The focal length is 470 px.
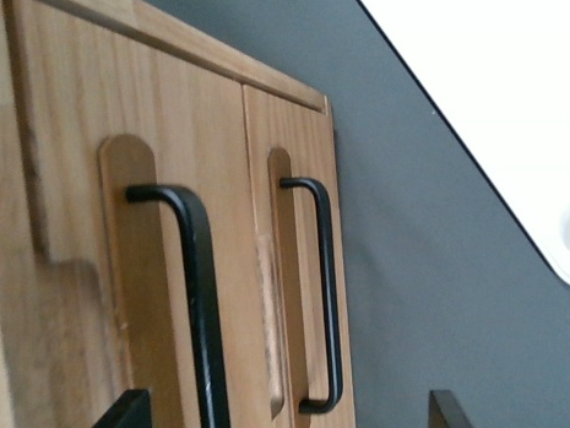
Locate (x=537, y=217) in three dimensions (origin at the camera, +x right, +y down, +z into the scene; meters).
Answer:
(0.208, 0.003, 0.376)

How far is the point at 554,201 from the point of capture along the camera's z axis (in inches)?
14.57

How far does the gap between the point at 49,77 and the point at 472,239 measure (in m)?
0.35

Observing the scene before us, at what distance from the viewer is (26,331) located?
0.15 metres

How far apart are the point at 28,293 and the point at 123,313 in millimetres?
43

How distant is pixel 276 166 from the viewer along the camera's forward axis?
0.33m

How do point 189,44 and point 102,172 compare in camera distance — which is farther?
point 189,44

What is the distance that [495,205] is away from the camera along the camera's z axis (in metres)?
0.39

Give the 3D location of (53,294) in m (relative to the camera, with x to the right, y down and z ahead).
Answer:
(-0.079, 0.028, 0.164)

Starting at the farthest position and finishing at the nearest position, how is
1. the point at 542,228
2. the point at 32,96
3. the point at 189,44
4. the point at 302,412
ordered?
1. the point at 542,228
2. the point at 302,412
3. the point at 189,44
4. the point at 32,96

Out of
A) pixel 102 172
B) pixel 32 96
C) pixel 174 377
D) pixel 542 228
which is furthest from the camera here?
pixel 542 228

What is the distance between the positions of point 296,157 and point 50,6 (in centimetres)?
21.3

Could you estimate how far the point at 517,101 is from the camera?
377mm

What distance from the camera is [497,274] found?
39.8 cm

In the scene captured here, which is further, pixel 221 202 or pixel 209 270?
pixel 221 202

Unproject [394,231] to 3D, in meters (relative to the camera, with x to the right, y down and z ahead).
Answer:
(0.102, 0.016, 0.435)

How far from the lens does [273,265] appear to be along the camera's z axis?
1.057 feet

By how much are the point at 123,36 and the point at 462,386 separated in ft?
1.28

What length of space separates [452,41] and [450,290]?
21.5 centimetres

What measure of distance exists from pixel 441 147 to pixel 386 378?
0.23 m

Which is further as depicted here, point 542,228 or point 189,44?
point 542,228

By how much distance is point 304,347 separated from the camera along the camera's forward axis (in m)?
0.35

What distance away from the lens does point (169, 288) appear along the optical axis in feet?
0.71
